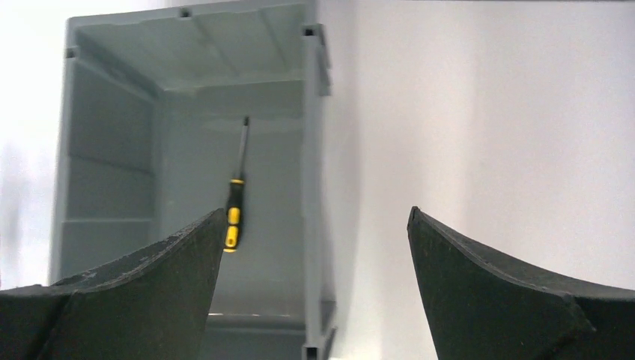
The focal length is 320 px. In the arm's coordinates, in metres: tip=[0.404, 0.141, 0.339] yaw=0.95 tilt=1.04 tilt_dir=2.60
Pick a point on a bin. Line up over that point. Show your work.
Bin: pixel (314, 150)
Spot straight below the gripper: (348, 224)
Error right in the picture ≈ -0.024 m
Error up in the picture ≈ 0.070 m
Picture right, in the arm's axes = (cos(yaw), sin(yaw)) = (cos(0.95), sin(0.95)) = (0.582, 0.813)
Picture up, in the arm's axes = (-sin(yaw), cos(yaw)) = (-0.813, 0.582)
Move = error right * picture right + error up * picture up = -0.024 * (0.582, 0.813) + 0.070 * (-0.813, 0.582) = (-0.071, 0.021) m
New position = tip + move = (0.404, 0.141) + (-0.071, 0.021) = (0.333, 0.162) m
Distance to move = sqrt((-0.071)^2 + 0.021^2) = 0.074 m
Lined up to begin with (within 0.02 m)? 0.074 >= 0.02, so no
